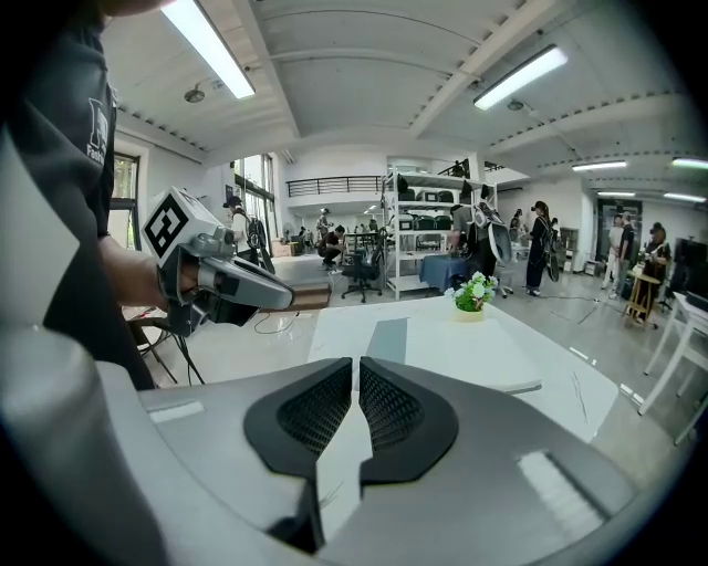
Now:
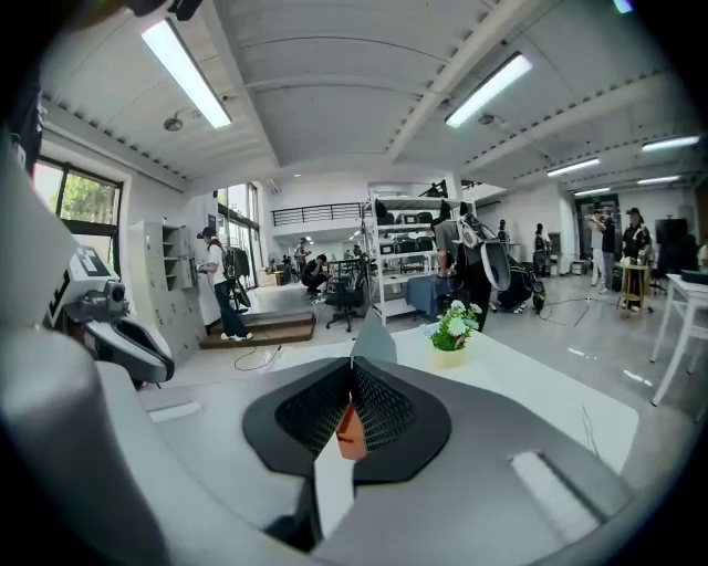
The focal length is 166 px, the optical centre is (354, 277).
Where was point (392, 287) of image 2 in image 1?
[408, 263]
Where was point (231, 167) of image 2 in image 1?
[250, 138]
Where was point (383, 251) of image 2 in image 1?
[401, 227]
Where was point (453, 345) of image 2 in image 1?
[473, 306]
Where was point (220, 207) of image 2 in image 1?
[237, 177]
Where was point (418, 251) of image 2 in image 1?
[436, 229]
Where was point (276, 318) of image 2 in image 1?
[291, 287]
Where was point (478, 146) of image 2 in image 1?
[505, 130]
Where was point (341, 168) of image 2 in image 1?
[363, 141]
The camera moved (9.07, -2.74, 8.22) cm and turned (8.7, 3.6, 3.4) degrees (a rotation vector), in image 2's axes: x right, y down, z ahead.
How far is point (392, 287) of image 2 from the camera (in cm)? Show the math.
Same point in image 1: (408, 263)
Lens distortion: small
With the camera's turn undone = (408, 263) rotated by (-8.7, -3.6, -3.4) degrees = (396, 285)
Disparity in x = 396 − 392 = 4 px, too small to triangulate
Depth by eye ≈ 341.0 cm
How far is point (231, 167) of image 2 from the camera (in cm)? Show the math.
Same point in image 1: (250, 138)
Lens distortion: too large to triangulate
Depth by eye ≈ 216.6 cm
